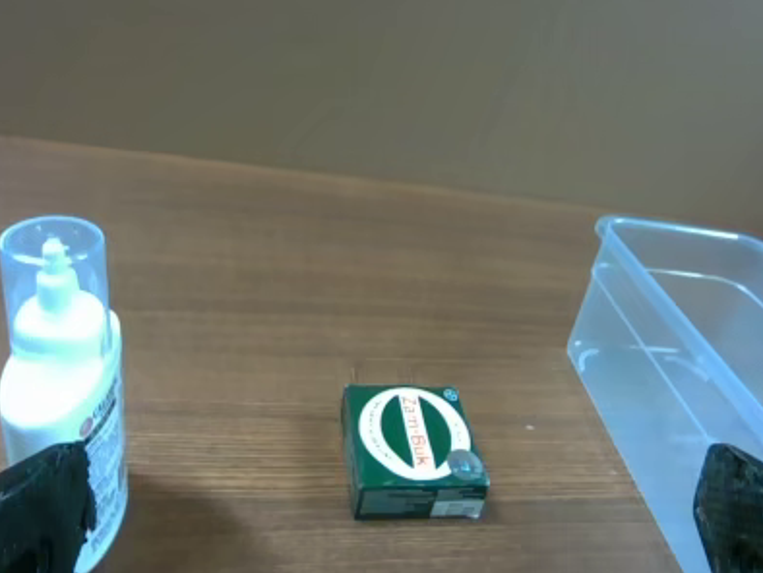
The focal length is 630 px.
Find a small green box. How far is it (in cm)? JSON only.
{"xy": [417, 473], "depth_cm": 28.7}
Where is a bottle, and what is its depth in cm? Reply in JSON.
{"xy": [62, 390], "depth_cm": 19.5}
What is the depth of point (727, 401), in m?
0.276
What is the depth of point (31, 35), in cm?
52.0
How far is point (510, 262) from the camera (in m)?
0.539
